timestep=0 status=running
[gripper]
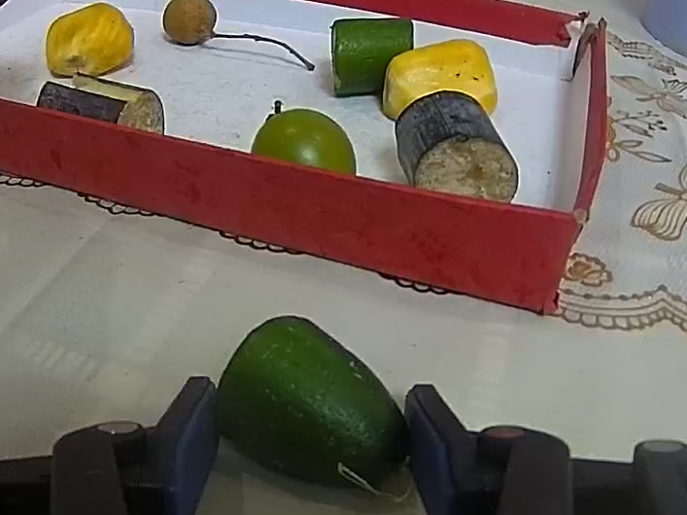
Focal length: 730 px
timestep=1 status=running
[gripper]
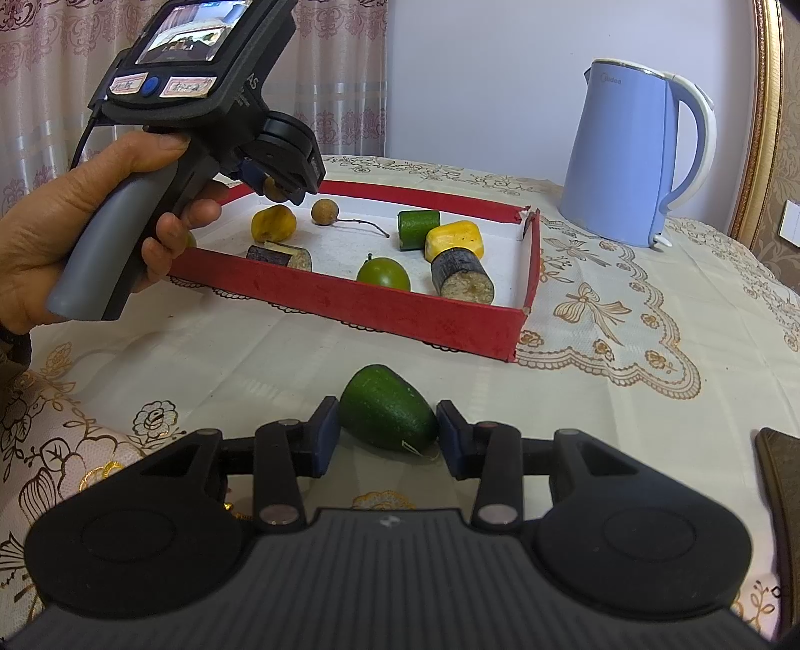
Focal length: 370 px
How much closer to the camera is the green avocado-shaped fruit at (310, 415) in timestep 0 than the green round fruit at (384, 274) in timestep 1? 0.081 metres
